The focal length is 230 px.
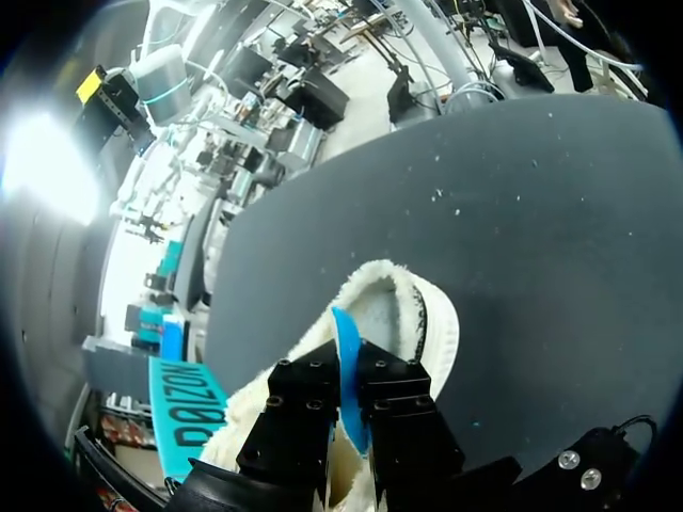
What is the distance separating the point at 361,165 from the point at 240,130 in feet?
6.50

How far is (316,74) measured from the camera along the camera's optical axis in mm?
1539

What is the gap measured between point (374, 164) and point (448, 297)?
16.1 cm

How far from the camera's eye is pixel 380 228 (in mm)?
198

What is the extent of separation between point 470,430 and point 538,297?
0.09m

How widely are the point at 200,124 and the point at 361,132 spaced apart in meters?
1.34

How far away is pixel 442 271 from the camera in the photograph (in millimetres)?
149

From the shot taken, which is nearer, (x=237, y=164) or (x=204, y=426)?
(x=204, y=426)

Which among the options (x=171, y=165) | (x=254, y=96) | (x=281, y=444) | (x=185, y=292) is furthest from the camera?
(x=254, y=96)

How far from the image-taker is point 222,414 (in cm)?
25.4

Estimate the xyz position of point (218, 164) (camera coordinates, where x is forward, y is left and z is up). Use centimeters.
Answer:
(300.1, 211.9, 158.9)

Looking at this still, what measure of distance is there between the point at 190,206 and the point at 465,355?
14.829 feet

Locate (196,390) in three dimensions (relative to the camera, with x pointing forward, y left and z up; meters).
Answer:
(0.297, 0.280, -0.239)

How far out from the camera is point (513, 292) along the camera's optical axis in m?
0.11

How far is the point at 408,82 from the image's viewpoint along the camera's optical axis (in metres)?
0.78

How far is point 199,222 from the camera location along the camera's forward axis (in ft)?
4.08

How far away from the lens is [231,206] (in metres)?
1.11

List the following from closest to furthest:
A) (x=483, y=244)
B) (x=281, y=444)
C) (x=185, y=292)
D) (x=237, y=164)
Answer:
(x=281, y=444), (x=483, y=244), (x=185, y=292), (x=237, y=164)

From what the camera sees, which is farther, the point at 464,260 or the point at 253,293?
the point at 253,293

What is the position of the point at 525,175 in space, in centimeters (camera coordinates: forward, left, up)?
(11.8, -13.0, 6.3)

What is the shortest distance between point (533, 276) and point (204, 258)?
3.995 ft

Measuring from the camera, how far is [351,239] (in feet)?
0.72

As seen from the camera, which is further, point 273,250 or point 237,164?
point 237,164
